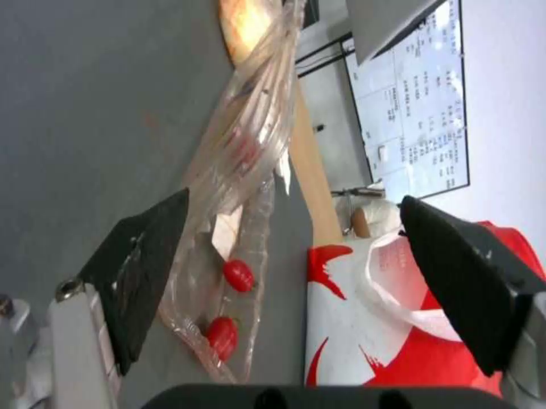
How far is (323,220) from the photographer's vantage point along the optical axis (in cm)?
72.1

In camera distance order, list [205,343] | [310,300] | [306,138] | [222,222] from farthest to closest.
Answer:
[306,138] > [310,300] > [222,222] > [205,343]

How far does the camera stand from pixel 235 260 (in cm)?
24.6

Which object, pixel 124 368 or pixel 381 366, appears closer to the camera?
pixel 124 368

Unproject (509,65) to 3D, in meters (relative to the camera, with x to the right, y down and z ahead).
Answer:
(2.007, -0.895, 2.311)

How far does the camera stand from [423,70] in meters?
2.526

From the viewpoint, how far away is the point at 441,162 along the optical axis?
2954 millimetres

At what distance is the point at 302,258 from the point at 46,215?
39.7 centimetres

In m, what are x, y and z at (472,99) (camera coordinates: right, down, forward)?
(1.830, -0.733, 2.498)

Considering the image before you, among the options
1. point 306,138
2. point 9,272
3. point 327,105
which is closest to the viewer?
point 9,272

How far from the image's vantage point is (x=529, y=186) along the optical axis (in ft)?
8.973

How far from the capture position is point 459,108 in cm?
259.3

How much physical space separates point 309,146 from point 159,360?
0.588 meters

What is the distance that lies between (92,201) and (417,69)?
293.8 cm

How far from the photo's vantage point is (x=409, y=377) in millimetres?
285

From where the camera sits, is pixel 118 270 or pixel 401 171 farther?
pixel 401 171

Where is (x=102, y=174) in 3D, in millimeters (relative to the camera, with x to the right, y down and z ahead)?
(-101, -14, 163)

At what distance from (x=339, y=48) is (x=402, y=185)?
153.1 centimetres

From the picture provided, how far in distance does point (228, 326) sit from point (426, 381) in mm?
211

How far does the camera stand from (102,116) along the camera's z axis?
17.0 cm

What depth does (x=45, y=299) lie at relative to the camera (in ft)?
0.410

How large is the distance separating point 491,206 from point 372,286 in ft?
11.311

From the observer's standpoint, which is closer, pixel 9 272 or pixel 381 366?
pixel 9 272
